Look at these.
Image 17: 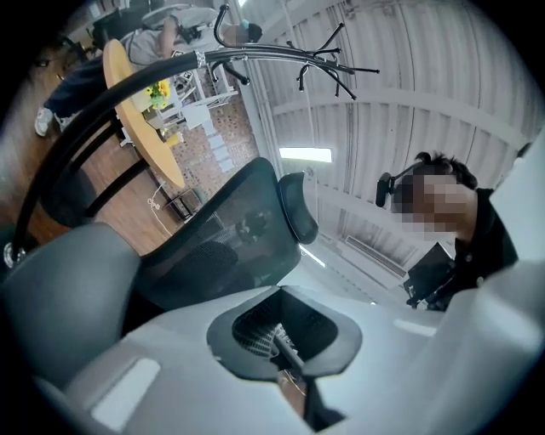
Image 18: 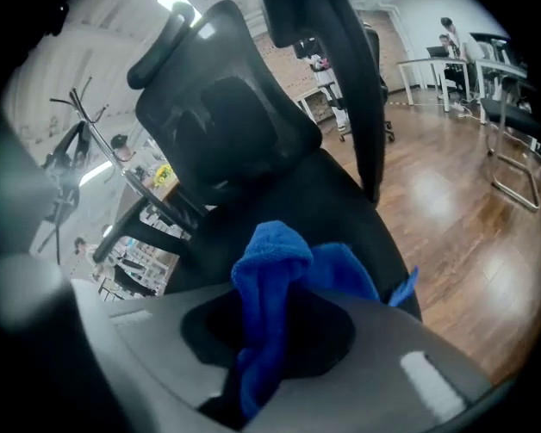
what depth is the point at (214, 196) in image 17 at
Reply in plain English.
It's roughly 0.29 metres from the lens.
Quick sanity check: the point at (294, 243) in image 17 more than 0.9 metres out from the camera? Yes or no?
No.
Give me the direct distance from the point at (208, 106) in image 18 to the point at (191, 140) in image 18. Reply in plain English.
My estimate is 0.11 metres.
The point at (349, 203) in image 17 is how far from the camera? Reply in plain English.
Somewhere near 2.00 metres.
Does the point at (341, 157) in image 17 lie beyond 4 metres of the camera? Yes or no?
No.
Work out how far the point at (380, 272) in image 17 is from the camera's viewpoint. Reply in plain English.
1.83 metres, roughly.
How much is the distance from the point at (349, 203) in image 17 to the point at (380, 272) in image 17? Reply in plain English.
Approximately 1.40 metres.
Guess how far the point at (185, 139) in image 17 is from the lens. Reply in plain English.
Depth: 1.76 metres.
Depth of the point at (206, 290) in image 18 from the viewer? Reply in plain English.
The point at (206, 290) in image 18 sits about 0.07 metres away.
